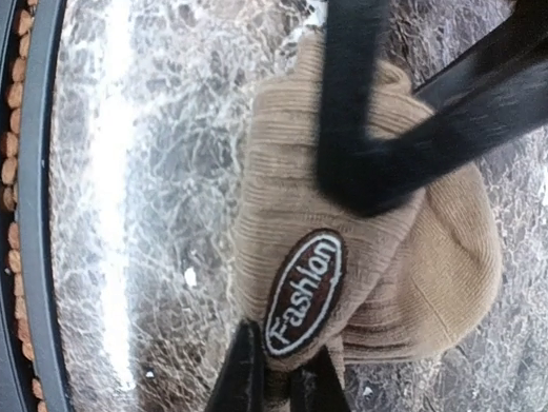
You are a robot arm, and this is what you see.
Based on this photo, what's the distance between point [68, 218] and point [31, 43], in centimetres? Answer in JSON.
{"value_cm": 5.5}
Based on this photo, what's the distance between point [161, 129] and point [205, 11], in centimetres? Answer in JSON.
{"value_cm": 3.7}
Based on this photo, what's the distance between point [530, 168] and point [193, 397], in centimetres? Answer in JSON.
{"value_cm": 14.7}
At what distance from the camera does point [530, 168] appear, in centimetres? Answer in JSON.
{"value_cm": 11.7}
Can you tell me which is farther away, point [161, 129] or point [458, 368]? Answer in JSON.
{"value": "point [458, 368]"}
